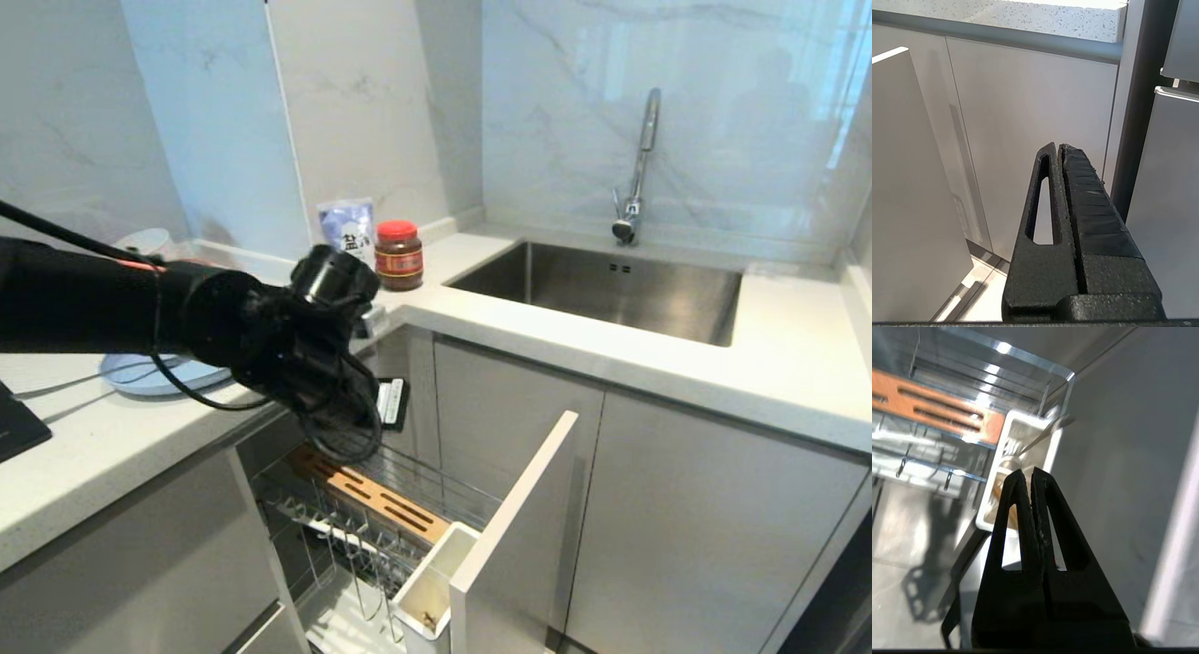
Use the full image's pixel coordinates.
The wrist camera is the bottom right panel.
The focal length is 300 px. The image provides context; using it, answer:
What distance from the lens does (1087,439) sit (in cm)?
39.4

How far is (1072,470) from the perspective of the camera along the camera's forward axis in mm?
404

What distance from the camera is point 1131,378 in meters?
0.334

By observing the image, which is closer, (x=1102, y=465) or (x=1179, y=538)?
(x=1179, y=538)

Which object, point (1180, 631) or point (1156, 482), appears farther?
point (1180, 631)

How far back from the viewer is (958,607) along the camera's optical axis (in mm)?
799

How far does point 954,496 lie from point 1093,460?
71.1 cm

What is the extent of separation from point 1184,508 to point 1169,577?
48 mm

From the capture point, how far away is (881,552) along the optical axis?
36.27 inches

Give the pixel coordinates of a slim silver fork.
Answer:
(1047, 430)

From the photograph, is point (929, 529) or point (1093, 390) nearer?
point (1093, 390)

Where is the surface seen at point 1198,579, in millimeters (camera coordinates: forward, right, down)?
(1325, 679, 377)

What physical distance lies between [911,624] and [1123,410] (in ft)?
3.311

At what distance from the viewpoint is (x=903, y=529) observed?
93.4 centimetres

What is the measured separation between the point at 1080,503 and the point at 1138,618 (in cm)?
15.4

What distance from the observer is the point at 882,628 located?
0.956 meters

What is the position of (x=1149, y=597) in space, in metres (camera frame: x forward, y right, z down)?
(0.215, 0.078, 0.075)

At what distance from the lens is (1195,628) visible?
1354 millimetres
